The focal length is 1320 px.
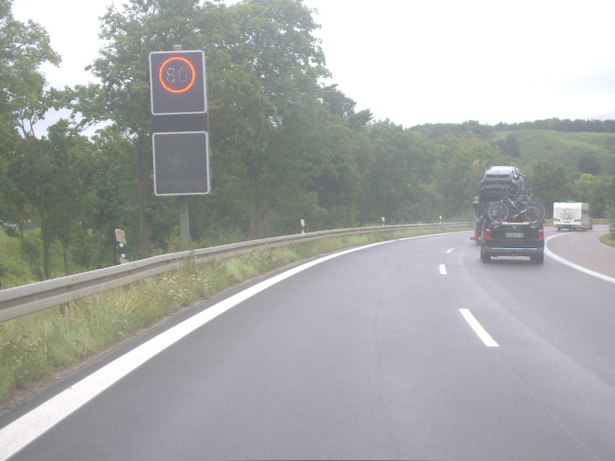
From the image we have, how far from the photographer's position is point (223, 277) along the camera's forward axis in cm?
2438

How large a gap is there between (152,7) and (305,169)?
103 feet

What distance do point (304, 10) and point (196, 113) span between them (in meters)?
32.8

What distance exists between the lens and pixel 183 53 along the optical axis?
110ft

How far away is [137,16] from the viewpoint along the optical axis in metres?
38.9

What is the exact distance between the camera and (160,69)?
33026mm

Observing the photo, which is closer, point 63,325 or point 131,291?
point 63,325

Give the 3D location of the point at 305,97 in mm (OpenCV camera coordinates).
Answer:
(-76, -6438, 63835)

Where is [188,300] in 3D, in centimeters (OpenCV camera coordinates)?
(-178, 104, 1964)

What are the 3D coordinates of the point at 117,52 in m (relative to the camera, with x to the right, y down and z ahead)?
(-5.44, -5.04, 37.64)

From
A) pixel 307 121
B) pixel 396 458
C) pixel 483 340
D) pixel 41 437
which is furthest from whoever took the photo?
pixel 307 121

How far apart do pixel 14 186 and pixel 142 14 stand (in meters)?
23.6

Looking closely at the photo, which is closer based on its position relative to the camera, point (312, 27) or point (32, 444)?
point (32, 444)

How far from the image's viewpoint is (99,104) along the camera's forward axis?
36830mm

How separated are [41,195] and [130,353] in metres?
56.6

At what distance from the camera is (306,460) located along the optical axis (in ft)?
26.7

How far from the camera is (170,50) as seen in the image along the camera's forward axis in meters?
37.2

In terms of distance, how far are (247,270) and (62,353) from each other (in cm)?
1601

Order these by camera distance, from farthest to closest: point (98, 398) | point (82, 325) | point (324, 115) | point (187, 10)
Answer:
point (324, 115)
point (187, 10)
point (82, 325)
point (98, 398)

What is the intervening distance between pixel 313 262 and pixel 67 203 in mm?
36373

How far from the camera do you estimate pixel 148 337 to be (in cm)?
1591

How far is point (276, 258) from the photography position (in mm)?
31330

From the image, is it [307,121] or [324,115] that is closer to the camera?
[307,121]
